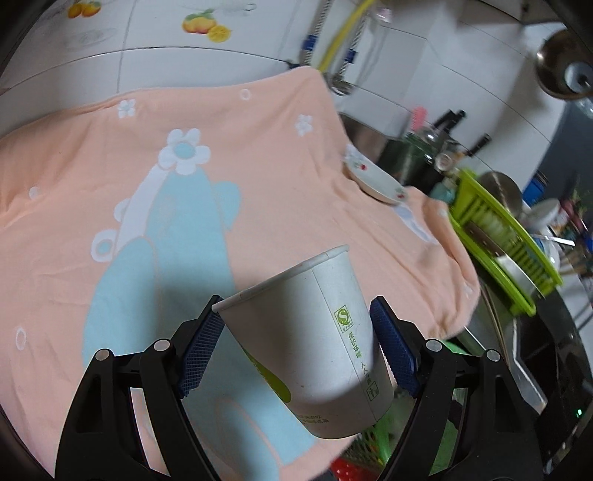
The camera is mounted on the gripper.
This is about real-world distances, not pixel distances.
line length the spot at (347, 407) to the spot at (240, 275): 19.9 cm
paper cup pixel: (308, 333)
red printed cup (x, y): not found
